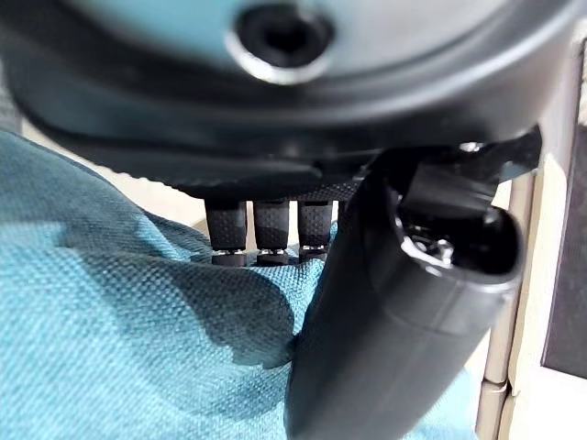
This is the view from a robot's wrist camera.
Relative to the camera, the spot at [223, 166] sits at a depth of 6.5 cm.
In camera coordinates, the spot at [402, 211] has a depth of 6.0 cm.
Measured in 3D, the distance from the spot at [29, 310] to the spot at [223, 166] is 5.3 cm.
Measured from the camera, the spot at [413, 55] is 4.6 cm away.
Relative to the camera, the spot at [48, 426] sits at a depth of 6.1 cm.
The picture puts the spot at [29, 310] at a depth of 6.1 cm.
